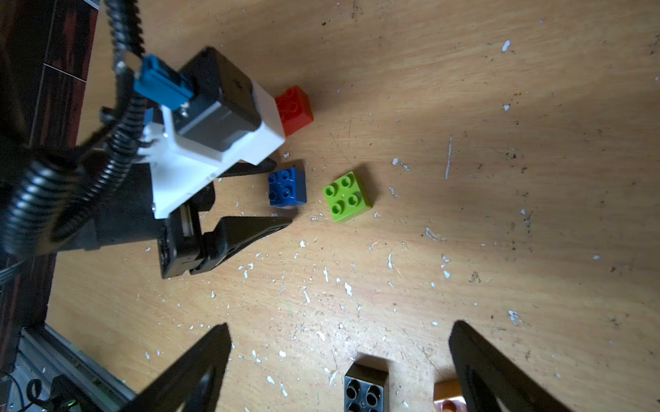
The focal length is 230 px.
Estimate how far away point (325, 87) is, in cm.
23.9
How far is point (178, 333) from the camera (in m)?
0.30
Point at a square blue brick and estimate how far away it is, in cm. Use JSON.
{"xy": [287, 192], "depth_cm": 22.2}
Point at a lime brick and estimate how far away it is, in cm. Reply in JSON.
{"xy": [344, 193], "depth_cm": 19.7}
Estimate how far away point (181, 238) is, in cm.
16.5
